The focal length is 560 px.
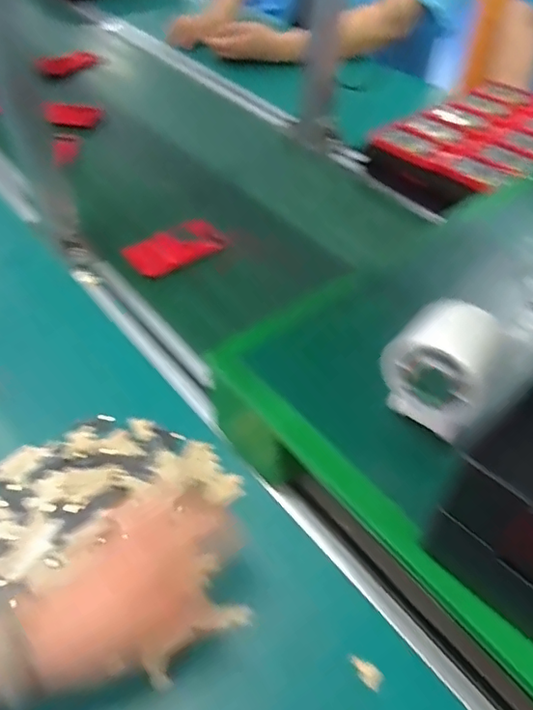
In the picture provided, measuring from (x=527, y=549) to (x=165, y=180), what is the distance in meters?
0.964

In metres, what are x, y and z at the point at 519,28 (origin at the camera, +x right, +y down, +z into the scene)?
(0.444, -0.573, 0.979)

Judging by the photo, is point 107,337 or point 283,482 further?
point 107,337

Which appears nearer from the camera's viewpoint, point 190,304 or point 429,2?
point 190,304

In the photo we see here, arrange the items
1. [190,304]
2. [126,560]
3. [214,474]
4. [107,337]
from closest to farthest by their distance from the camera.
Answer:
1. [126,560]
2. [214,474]
3. [190,304]
4. [107,337]

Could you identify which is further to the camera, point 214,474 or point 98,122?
point 98,122

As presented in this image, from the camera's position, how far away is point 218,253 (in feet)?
2.338

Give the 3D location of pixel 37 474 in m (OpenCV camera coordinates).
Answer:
(-0.209, 0.108, 0.508)

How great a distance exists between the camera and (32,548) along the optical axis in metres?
0.462

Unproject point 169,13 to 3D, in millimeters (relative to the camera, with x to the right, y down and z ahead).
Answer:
(-224, -791, 1291)

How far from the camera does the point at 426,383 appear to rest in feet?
1.200

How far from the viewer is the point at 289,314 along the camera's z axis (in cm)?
48.0

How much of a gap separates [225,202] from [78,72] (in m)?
0.379

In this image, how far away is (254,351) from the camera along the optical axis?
46.6 cm

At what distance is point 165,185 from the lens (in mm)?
1142

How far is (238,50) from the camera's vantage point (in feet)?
3.661

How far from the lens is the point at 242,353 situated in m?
0.464

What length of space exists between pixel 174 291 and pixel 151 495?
0.317m

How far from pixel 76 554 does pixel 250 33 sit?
1009 mm

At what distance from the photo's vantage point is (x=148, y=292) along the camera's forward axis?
0.706 m

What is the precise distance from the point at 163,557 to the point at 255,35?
100.3cm

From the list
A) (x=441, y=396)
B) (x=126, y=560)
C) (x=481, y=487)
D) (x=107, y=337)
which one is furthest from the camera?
(x=107, y=337)

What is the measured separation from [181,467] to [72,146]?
65.2 centimetres
